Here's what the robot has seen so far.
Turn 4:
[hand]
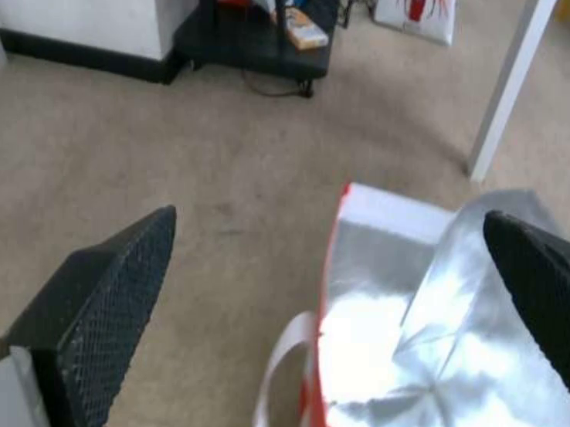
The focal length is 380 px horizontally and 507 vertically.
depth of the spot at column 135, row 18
89.6 cm

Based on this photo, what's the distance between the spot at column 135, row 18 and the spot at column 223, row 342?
66.1 cm

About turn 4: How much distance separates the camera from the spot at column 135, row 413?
47.0 cm

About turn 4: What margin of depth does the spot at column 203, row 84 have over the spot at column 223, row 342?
43.5 cm

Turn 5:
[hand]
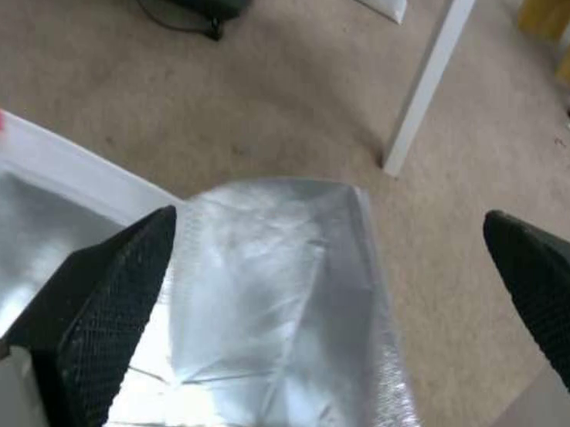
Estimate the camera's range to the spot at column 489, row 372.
50.9 cm

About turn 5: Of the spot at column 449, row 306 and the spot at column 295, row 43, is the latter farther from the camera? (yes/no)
yes

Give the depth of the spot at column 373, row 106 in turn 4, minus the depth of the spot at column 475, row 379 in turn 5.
49.3 cm

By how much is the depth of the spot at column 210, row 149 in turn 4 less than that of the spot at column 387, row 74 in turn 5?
14.3 cm

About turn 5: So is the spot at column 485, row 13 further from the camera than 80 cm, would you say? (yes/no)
yes

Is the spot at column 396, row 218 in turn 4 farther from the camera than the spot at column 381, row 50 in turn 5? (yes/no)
no

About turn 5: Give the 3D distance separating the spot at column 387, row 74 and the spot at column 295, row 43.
24.9 cm

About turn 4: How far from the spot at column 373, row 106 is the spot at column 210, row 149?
44.7 cm

